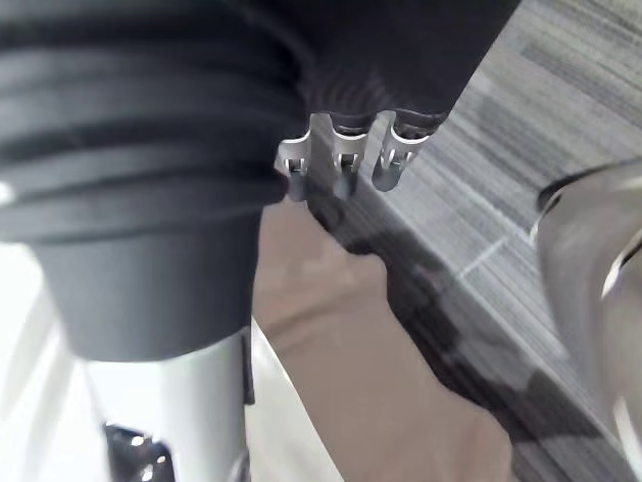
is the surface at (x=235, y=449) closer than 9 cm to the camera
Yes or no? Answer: yes
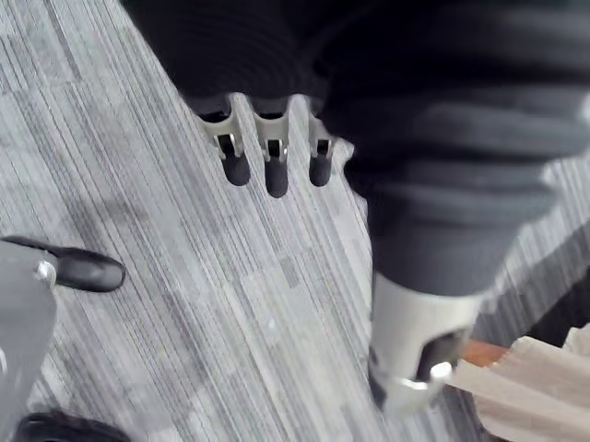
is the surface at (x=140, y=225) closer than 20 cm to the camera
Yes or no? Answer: no
